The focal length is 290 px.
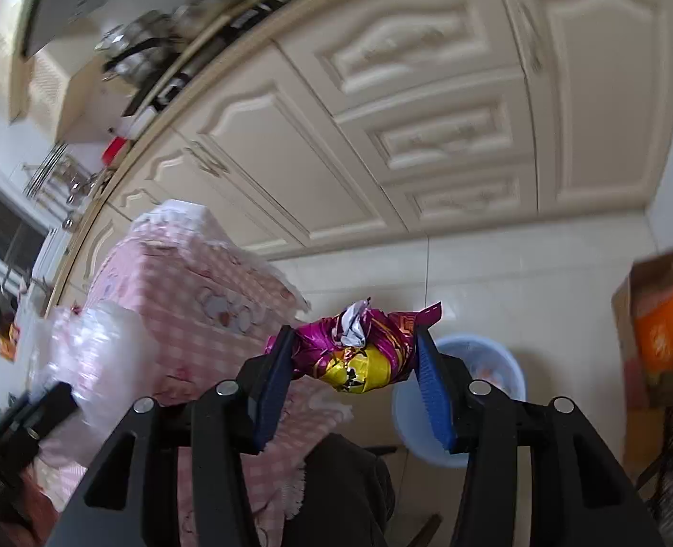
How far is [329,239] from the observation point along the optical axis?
1.048 meters

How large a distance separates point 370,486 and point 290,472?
0.350 ft

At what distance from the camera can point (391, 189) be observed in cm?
74.4

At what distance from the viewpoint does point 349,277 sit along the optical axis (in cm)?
106.7

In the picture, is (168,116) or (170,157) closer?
(168,116)

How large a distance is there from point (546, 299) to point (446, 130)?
52.4cm

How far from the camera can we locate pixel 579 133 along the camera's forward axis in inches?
16.21

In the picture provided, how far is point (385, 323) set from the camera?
0.116 metres

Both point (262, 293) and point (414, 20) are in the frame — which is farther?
point (262, 293)

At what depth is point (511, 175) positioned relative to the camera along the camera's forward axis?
1.936 feet

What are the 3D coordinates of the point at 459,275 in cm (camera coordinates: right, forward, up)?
(37.0, 83.8, -0.8)

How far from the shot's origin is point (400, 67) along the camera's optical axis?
427mm

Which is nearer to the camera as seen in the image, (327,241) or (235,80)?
(235,80)

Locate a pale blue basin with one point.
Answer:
(505, 370)

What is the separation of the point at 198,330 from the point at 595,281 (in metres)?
0.909

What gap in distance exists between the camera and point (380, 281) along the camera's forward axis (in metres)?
0.987

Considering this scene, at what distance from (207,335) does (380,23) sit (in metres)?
0.524

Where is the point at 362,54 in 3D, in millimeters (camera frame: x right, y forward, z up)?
(41, 417, 389)

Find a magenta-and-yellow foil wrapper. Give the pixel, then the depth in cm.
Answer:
[357,351], 10.8 cm
